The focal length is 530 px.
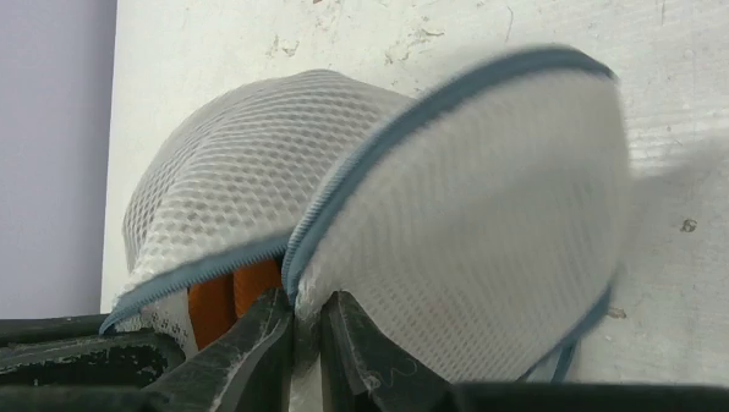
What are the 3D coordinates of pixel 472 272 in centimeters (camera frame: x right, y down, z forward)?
(3.2, 2.0, 16.1)

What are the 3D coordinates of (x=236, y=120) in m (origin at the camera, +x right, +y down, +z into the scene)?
(-0.041, -0.027, 0.169)

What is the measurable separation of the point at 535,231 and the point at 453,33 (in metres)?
0.163

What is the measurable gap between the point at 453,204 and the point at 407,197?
0.052 ft

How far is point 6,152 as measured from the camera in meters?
0.598

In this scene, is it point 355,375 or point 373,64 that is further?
point 373,64

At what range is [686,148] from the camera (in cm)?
21.6

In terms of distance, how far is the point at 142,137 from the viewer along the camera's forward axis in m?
0.577

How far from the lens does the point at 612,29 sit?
0.787 ft

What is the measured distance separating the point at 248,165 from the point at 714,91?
0.585 feet

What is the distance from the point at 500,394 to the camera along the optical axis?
34 millimetres

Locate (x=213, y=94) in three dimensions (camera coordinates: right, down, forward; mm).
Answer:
(-136, -100, 472)

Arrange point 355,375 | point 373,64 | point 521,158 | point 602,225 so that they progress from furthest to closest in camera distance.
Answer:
1. point 373,64
2. point 602,225
3. point 521,158
4. point 355,375

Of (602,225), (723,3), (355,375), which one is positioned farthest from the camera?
(723,3)

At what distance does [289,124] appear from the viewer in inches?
6.49

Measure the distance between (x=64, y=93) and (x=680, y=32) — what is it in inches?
26.10

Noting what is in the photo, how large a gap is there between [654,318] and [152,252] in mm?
192

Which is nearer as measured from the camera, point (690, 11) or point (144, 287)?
point (144, 287)

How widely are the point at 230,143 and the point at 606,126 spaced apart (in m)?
0.117

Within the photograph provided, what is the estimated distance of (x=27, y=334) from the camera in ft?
0.463

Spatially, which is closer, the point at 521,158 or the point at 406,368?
the point at 406,368

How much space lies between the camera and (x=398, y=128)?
0.448 ft

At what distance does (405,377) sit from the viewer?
0.273 feet
